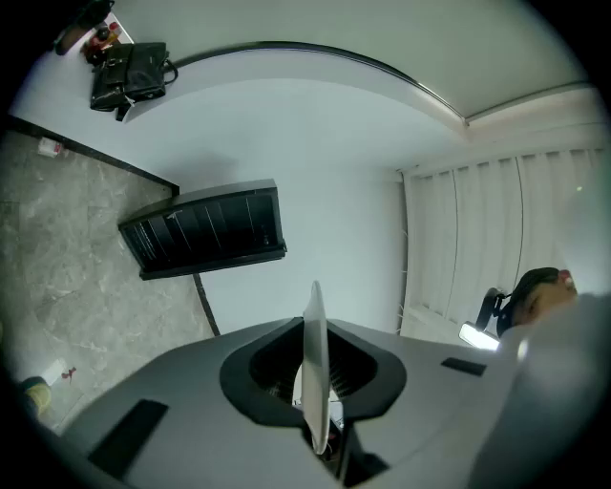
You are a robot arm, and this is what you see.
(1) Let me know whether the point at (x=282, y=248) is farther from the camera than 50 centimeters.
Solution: Yep
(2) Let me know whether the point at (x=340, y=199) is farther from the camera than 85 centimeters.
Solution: Yep
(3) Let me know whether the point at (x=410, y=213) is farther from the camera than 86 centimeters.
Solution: Yep
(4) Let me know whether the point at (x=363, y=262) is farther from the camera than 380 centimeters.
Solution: Nope
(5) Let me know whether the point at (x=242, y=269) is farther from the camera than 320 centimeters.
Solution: Nope
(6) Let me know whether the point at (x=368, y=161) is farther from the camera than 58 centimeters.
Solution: Yep
